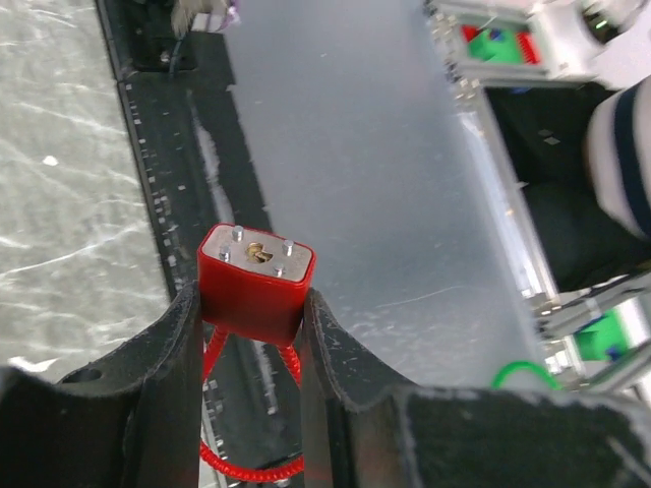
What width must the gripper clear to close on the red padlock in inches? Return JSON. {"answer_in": 1.2}
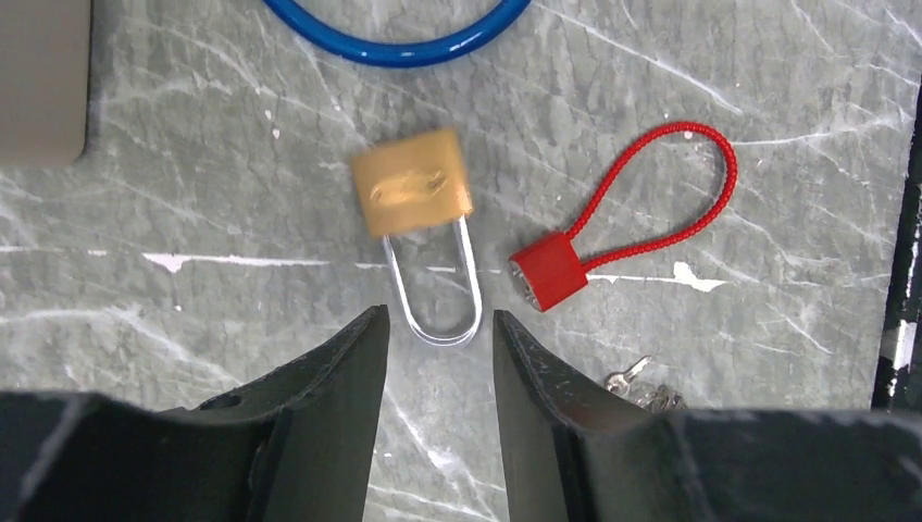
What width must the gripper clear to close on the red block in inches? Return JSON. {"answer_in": 1.3}
